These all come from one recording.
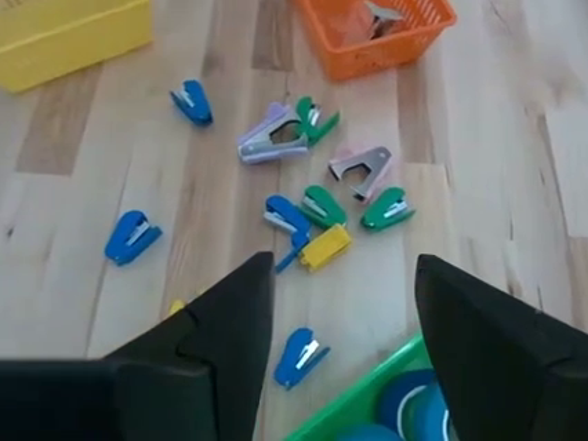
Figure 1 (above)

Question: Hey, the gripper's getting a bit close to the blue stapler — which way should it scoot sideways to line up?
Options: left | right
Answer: left

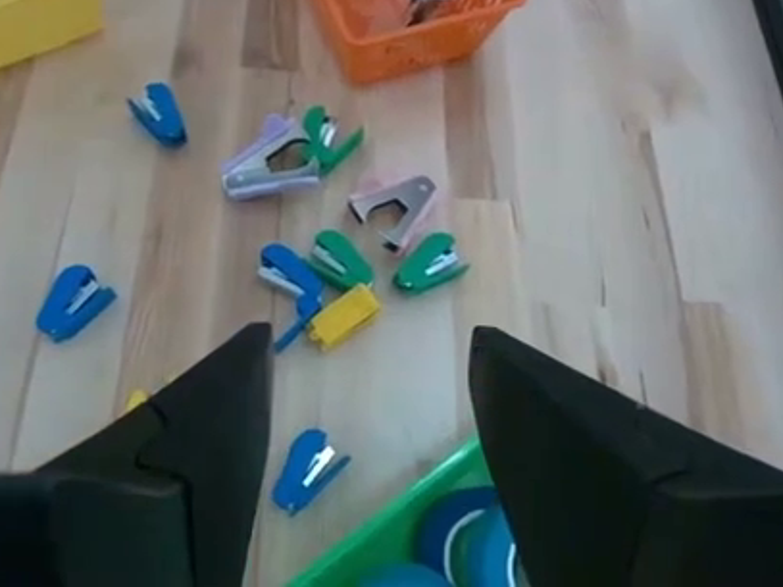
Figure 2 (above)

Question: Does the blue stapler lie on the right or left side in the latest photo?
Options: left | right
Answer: left

